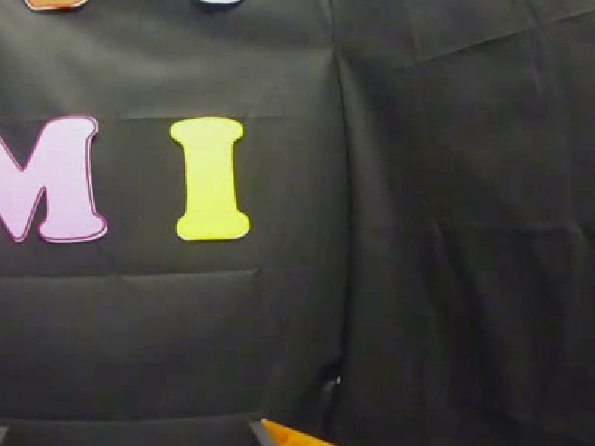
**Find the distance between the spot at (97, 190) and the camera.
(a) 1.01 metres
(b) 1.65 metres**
(a)

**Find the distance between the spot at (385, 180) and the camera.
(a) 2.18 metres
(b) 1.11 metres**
(b)

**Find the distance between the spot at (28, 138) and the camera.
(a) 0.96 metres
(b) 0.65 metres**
(a)

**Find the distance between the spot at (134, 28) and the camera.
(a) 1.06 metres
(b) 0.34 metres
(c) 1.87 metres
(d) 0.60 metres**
(a)

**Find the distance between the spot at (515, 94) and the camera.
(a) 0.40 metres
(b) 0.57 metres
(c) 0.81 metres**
(c)

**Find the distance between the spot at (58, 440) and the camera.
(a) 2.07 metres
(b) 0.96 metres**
(b)

